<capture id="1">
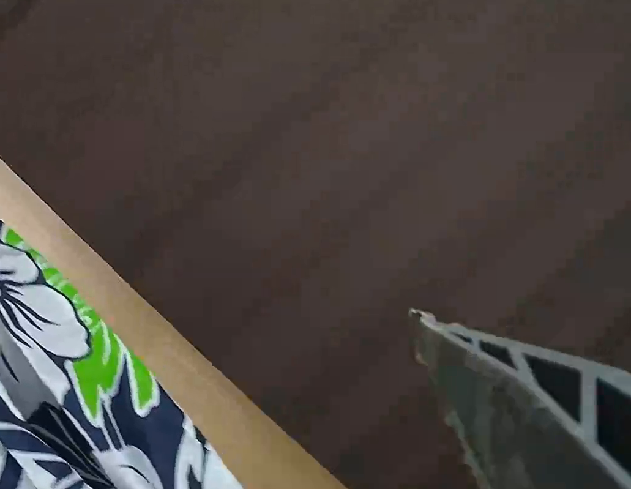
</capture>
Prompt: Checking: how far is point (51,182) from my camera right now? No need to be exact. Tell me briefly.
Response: Point (51,182) is at a depth of 0.98 metres.

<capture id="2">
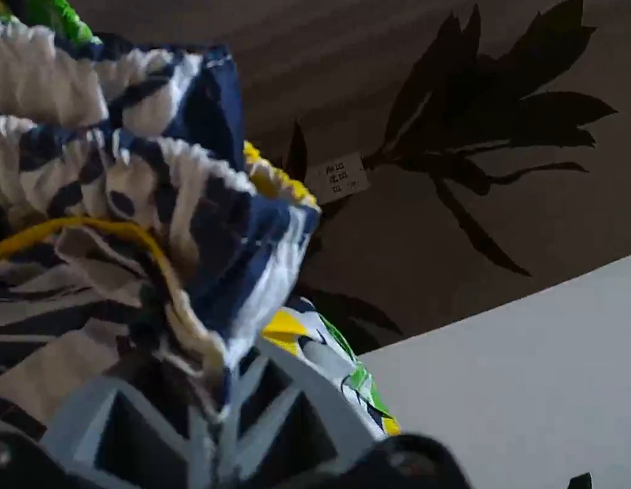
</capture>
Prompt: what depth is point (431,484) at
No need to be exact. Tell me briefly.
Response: From where the picture was taken, point (431,484) is about 0.08 metres away.

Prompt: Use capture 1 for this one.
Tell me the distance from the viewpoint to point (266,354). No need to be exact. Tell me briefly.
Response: Point (266,354) lies at roughly 1.16 metres from the camera.

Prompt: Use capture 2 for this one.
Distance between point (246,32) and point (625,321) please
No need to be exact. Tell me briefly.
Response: Measured in 3D, the distance from point (246,32) to point (625,321) is 0.76 metres.

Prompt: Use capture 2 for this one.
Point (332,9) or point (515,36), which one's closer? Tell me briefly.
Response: For point (515,36) versus point (332,9), closer to the camera is point (332,9).

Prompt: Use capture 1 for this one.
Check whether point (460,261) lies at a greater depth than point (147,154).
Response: Yes

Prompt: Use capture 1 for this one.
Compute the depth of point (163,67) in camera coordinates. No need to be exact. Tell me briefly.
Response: Seen from the camera, point (163,67) lies at a depth of 0.95 metres.

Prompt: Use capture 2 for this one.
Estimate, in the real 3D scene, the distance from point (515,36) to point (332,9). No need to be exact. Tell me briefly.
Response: Point (515,36) and point (332,9) sit about 0.54 metres from each other.

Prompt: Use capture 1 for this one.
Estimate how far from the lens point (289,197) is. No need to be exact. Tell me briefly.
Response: Seen from the camera, point (289,197) lies at a depth of 1.07 metres.

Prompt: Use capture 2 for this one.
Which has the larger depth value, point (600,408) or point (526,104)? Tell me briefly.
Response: Comparing point (600,408) with point (526,104), the object at greater depth is point (526,104).

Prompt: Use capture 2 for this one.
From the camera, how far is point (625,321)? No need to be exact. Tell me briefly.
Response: The depth of point (625,321) is 0.73 metres.

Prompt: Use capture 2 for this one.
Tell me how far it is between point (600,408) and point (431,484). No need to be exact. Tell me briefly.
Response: The segment joining point (600,408) and point (431,484) has a length of 0.72 metres.

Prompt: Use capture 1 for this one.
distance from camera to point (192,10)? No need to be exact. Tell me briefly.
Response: Relative to the camera, point (192,10) sits at a depth of 0.93 metres.

